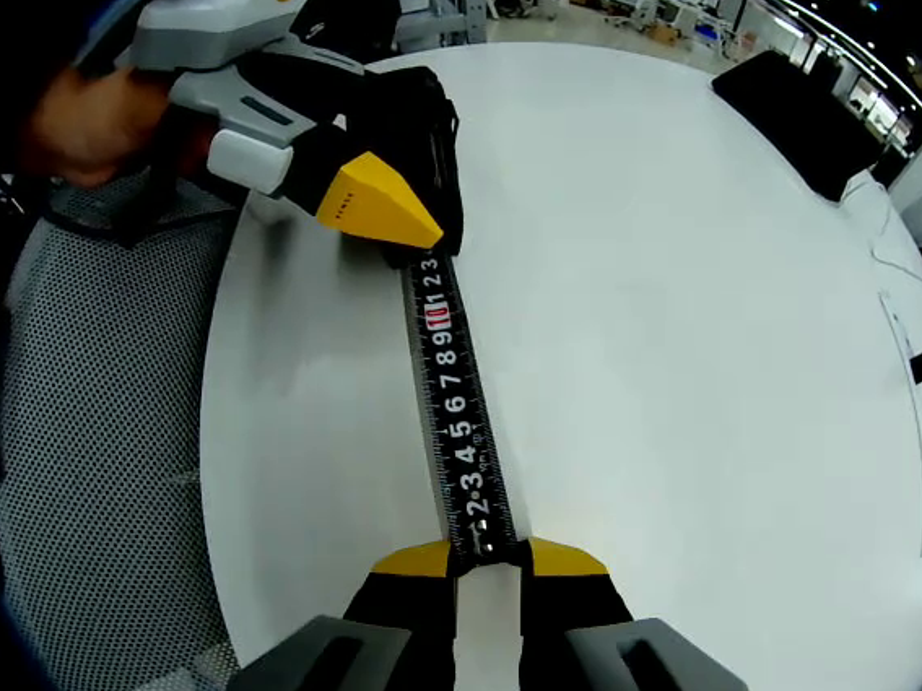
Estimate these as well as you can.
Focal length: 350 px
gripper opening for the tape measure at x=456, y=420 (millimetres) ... 23
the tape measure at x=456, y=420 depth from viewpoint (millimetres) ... 120
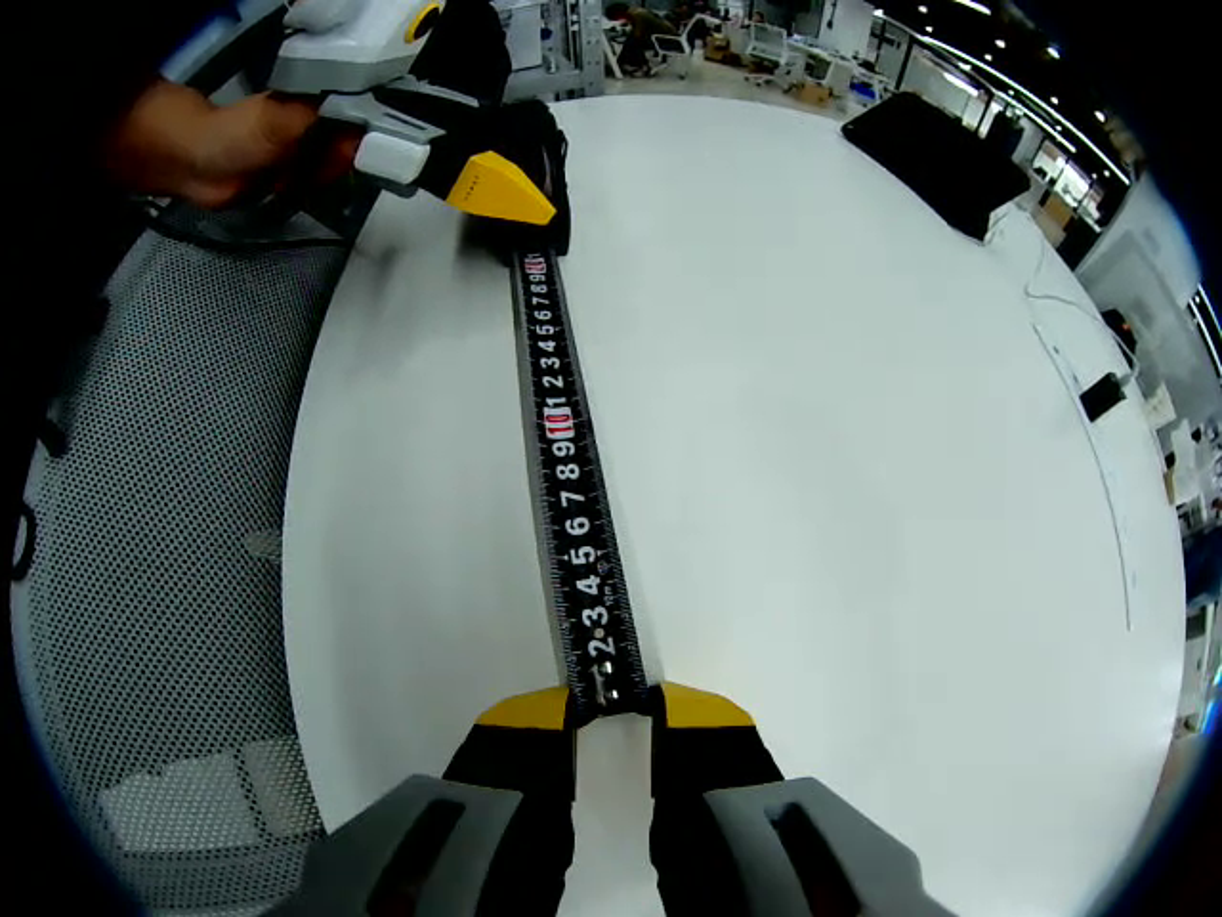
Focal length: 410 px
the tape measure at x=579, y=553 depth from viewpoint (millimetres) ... 118
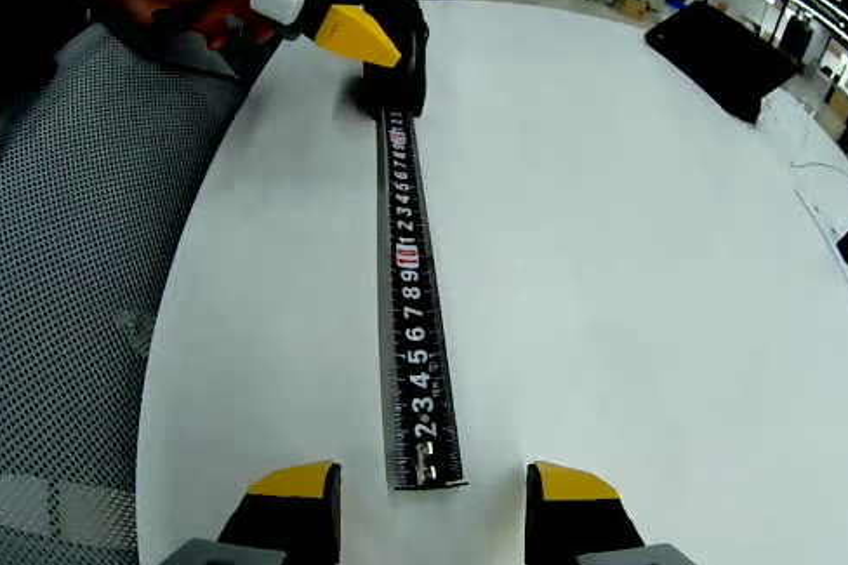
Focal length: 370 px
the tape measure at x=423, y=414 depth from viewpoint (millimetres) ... 134
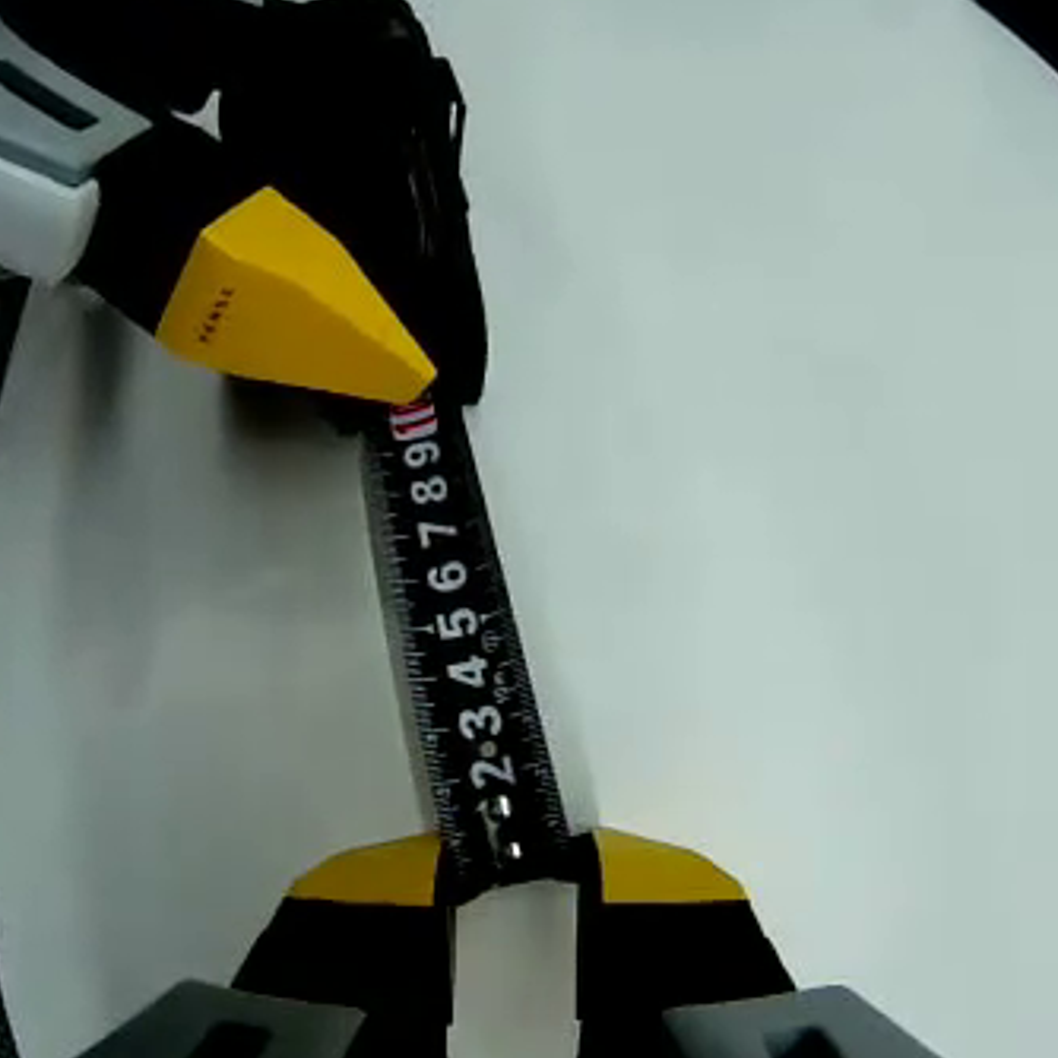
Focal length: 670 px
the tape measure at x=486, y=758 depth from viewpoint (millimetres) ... 109
